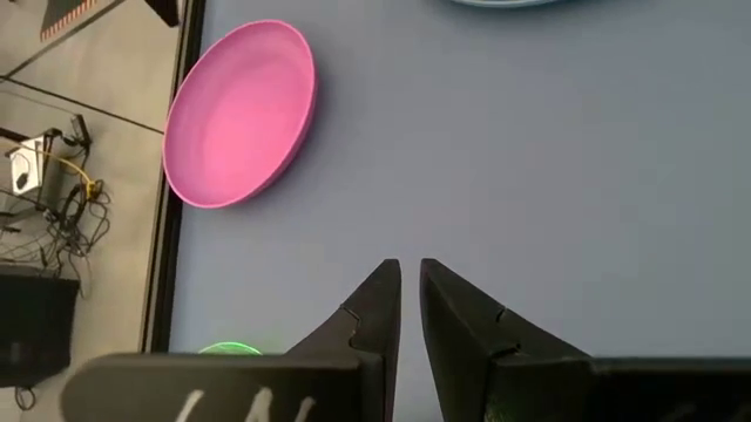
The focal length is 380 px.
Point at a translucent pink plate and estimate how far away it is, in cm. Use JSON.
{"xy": [241, 111], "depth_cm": 39.4}
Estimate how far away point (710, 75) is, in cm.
21.1
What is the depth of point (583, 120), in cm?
23.6
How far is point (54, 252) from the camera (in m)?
2.172
